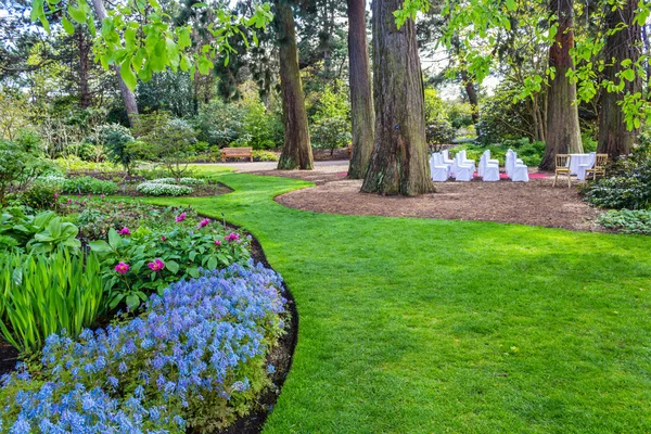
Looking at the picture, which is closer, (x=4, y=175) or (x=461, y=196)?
(x=4, y=175)

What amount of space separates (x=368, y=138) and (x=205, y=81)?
21190 millimetres

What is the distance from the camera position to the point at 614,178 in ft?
25.2

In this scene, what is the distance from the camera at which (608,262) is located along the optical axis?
4363 mm

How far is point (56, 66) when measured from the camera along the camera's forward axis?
26031mm

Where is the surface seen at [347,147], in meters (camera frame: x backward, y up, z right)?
(-23.47, 3.99, 1.27)

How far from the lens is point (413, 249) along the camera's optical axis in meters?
5.07

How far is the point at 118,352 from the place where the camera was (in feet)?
6.88

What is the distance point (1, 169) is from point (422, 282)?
17.9ft

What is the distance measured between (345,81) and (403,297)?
2685cm

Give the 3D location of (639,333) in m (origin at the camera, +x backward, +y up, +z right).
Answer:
(-2.90, -0.82, 2.21)

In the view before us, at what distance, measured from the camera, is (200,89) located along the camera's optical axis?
30.2m

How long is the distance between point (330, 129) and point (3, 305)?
20943 mm

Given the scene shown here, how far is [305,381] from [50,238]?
2427 mm

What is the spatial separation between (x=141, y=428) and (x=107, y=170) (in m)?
13.3

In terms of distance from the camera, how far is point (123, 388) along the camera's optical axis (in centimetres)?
201

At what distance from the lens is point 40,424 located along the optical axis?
4.91ft

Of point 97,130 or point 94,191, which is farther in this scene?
point 97,130

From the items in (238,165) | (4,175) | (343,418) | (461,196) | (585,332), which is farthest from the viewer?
(238,165)

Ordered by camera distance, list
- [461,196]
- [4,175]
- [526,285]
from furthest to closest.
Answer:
[461,196]
[4,175]
[526,285]

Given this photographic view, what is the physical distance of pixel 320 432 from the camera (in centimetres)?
208

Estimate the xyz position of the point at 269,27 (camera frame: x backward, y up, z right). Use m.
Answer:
(-14.09, 6.47, -1.91)
